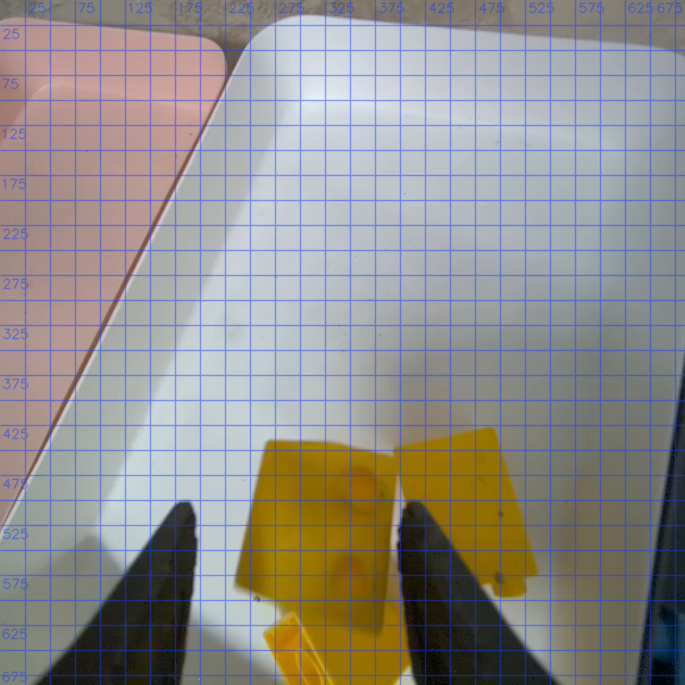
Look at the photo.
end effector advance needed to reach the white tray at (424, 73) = 0.159m.
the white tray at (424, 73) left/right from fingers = 0.060m right.
